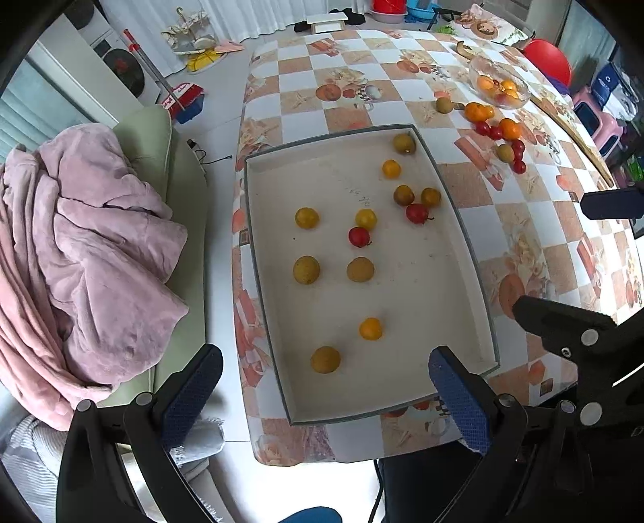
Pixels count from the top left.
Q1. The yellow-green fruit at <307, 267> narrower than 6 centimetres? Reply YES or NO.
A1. YES

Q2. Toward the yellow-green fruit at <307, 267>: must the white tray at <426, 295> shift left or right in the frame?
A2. left

